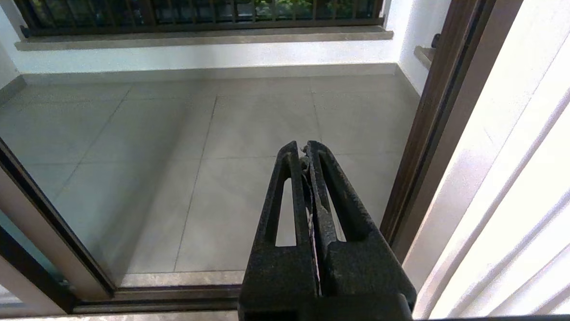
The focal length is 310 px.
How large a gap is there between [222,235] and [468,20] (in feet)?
3.34

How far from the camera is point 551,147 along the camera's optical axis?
35.9 centimetres

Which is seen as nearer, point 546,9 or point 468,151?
point 546,9

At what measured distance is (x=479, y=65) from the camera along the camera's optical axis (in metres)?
0.42

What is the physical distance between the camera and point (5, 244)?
2.429ft

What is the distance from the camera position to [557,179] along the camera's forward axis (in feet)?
1.19

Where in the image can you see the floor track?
(162, 293)

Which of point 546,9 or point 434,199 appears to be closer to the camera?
point 546,9

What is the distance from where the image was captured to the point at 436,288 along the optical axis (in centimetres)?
65.9

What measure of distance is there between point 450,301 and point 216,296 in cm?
66.7

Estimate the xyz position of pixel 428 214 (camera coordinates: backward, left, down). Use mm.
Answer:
(-622, -287, 109)

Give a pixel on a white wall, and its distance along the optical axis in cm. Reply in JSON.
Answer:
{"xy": [523, 178], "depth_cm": 40.5}

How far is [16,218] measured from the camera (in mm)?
709

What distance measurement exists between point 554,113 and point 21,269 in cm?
117.4

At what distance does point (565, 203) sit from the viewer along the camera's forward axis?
14.17 inches

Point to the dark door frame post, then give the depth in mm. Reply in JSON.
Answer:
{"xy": [427, 131], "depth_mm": 555}

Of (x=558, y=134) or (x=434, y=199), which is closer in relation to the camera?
(x=558, y=134)

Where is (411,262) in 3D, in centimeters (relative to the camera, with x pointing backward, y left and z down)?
(-74.2, -30.2, 24.4)

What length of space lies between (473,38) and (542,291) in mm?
353

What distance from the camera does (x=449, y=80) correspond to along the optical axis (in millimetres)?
482
